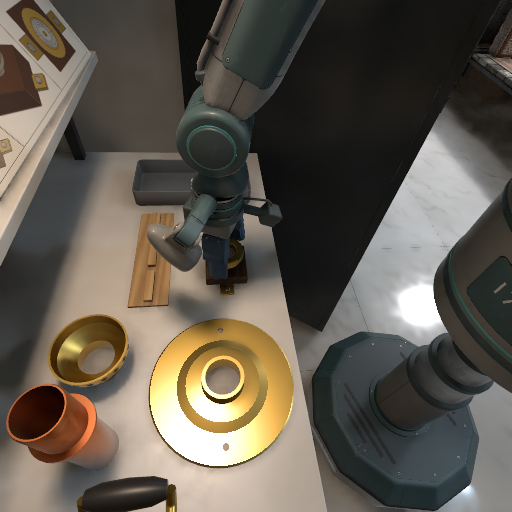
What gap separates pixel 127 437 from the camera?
1.346 feet

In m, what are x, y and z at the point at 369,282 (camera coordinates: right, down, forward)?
(0.545, 0.127, 1.553)

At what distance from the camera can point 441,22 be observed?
0.53 meters

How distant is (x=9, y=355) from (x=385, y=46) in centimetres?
79.4

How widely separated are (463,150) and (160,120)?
2.34 metres

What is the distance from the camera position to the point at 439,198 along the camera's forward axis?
2.01 m

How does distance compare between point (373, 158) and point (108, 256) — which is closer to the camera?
point (108, 256)

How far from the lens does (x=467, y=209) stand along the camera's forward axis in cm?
196.7

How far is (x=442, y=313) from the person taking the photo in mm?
569

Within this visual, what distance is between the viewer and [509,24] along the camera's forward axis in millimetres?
2194

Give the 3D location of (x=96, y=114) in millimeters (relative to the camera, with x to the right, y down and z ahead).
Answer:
(-472, -418, 956)

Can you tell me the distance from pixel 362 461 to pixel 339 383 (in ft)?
0.70

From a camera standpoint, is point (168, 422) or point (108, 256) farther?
point (108, 256)

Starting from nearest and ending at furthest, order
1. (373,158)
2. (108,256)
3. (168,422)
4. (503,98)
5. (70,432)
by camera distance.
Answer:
1. (70,432)
2. (168,422)
3. (108,256)
4. (373,158)
5. (503,98)

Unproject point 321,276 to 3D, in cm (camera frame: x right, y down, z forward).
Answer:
(22.2, 7.0, 109.7)

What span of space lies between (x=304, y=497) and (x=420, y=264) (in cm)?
151.0

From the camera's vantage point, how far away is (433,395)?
2.564 feet

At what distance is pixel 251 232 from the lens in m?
0.65

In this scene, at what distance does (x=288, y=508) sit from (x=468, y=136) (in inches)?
117.30

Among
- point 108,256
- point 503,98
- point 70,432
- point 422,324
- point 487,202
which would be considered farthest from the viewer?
point 503,98

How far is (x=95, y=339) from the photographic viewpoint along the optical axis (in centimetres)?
45.9

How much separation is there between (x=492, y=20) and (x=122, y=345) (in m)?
3.25

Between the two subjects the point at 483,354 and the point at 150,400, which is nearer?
the point at 150,400
